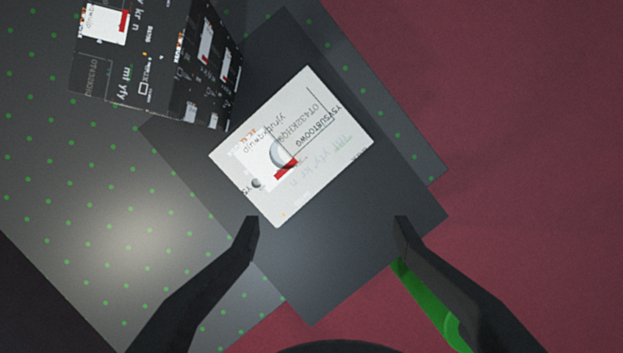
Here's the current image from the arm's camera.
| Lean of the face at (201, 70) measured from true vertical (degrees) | 0 degrees |
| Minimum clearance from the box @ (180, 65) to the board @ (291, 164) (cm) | 0.9cm |
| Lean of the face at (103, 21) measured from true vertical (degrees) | 90 degrees |
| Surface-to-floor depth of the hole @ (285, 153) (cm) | 1.2cm |
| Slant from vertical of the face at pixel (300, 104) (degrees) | 90 degrees |
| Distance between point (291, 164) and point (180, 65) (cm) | 22.9cm |
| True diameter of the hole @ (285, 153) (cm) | 4.9cm |
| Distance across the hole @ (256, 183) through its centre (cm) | 1.5cm |
